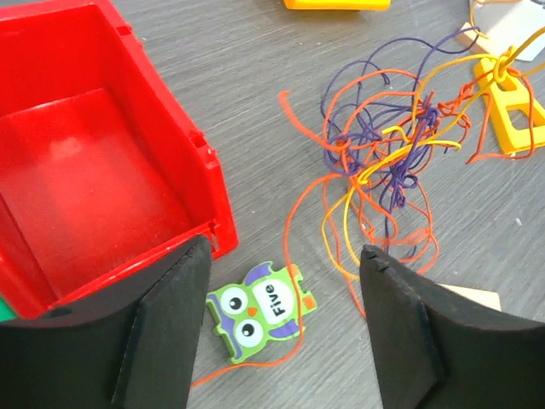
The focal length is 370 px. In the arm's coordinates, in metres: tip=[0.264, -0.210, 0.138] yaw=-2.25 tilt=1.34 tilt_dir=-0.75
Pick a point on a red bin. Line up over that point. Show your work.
Red bin: at (77, 170)
Where the gripper would land: (238, 302)
Error right in the picture: about -0.119 m
Error up in the picture: about 0.088 m
Picture right, in the arm's axes = (cos(yaw), sin(yaw)) = (cos(-2.25), sin(-2.25)) = (-0.628, -0.778)
Picture up, in the arm's axes = (-sin(yaw), cos(yaw)) = (0.778, -0.628)
Move = error right * picture right + error up * picture up = -0.119 * (-0.628, -0.778) + 0.088 * (0.778, -0.628) = (0.143, 0.037) m
Goal = tip + move = (0.264, -0.210) + (0.143, 0.037) = (0.407, -0.173) m
Distance to move = sqrt(0.143^2 + 0.037^2) = 0.148 m
Already lined up (within 0.02 m)? 0.148 >= 0.02, so no
